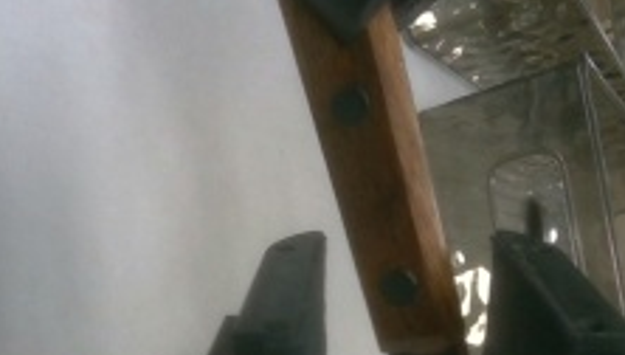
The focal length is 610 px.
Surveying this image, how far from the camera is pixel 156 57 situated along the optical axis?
6.38 inches

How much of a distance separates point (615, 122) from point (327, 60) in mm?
369

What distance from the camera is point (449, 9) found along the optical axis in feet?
0.899

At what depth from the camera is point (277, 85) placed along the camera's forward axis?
0.202 meters

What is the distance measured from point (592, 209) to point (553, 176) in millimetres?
20

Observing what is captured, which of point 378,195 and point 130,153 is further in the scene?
point 130,153

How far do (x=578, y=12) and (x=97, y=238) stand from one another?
0.234 metres

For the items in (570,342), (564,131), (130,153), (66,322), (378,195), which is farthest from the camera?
(564,131)

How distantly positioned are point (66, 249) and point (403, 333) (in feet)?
0.250

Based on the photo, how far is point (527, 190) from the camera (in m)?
0.239

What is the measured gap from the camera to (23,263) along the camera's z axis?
120 millimetres

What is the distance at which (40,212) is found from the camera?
0.126 m

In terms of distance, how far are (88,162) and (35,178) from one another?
0.53 inches

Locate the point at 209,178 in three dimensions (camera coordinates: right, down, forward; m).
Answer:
(-0.027, 0.001, 0.166)

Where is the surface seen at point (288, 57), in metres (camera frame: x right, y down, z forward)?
(-0.007, -0.039, 0.211)

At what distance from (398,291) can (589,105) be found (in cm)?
17.5

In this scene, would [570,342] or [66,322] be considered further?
[66,322]

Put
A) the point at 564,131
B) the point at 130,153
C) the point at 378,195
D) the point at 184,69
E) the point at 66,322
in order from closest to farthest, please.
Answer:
the point at 378,195
the point at 66,322
the point at 130,153
the point at 184,69
the point at 564,131

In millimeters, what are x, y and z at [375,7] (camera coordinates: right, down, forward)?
(8, -21, 78)

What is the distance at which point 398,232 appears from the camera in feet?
0.279

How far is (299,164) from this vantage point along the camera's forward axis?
20.1cm

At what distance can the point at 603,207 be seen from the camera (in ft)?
0.718

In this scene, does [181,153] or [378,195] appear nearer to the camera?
[378,195]
